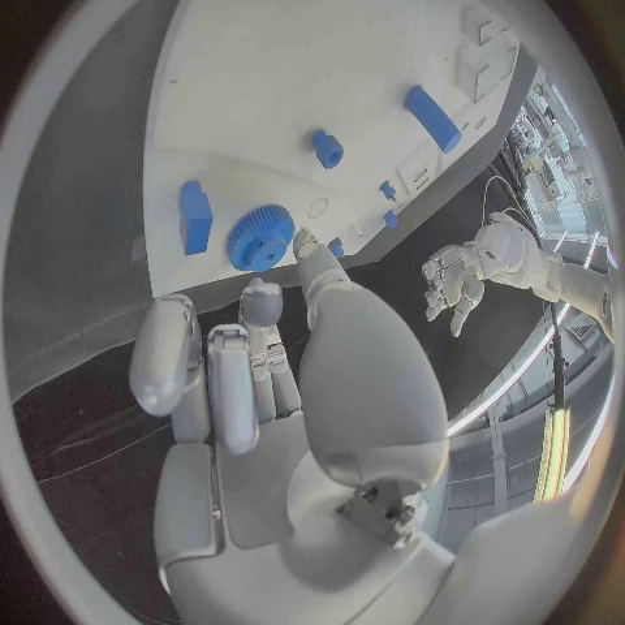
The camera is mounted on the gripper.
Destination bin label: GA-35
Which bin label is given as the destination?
The destination bin label is GA-35.
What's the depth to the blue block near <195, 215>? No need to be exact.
6 cm
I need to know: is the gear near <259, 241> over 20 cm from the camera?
no
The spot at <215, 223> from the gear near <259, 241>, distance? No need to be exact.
3 cm
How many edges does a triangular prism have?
Nine edges
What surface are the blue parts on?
A white molded panel or tray
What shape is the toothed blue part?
It is round, like a thick disc with teeth around its edge.
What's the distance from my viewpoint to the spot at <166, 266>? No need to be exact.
10 cm
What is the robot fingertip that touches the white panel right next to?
It is right next to the blue gear.
